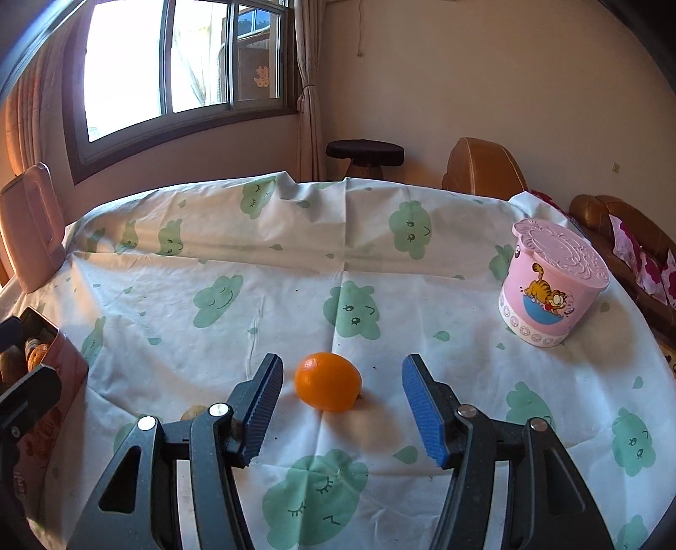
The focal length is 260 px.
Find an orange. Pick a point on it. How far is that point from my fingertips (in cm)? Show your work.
Where the fingertips would meet: at (343, 363), depth ≈ 12.9 cm
Orange: at (327, 380), depth ≈ 13.4 cm
Forward = object depth - fingertip depth = 13.4 - 12.9 = 0.5 cm
Right of the fingertips ≈ -0.8 cm
Down from the fingertips ≈ 1.1 cm
Straight-line distance = √(forward² + right² + down²) = √(0.5² + (-0.8)² + 1.1²) = 1.4 cm
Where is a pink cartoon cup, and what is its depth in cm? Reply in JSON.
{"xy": [557, 276], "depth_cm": 13.8}
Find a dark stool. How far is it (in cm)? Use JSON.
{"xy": [367, 155], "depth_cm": 165.6}
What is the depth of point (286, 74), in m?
1.525
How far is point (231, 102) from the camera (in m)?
1.280
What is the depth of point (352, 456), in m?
0.122
